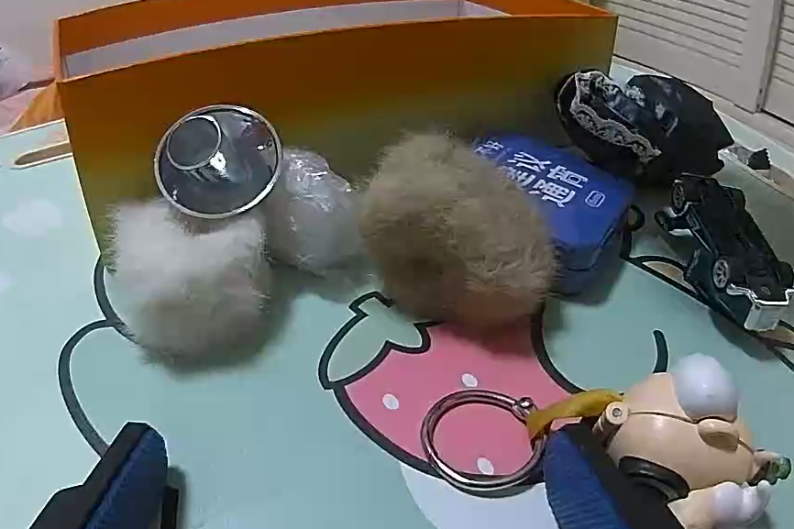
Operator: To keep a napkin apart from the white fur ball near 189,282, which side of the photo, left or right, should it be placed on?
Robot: right
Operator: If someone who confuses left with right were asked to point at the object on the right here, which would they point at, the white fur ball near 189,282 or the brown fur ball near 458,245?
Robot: the white fur ball
